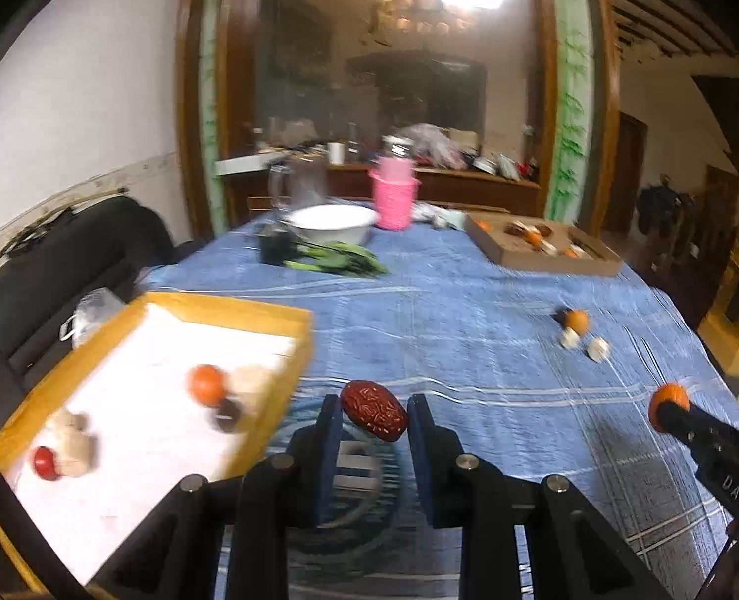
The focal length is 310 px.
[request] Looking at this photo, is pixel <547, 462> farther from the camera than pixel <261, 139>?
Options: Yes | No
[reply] No
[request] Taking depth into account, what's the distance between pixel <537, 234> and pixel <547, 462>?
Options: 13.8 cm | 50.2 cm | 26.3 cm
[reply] 50.2 cm
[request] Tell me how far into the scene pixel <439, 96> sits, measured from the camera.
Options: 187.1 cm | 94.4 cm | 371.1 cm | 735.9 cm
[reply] 94.4 cm
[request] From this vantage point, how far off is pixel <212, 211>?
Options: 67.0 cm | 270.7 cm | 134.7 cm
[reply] 134.7 cm
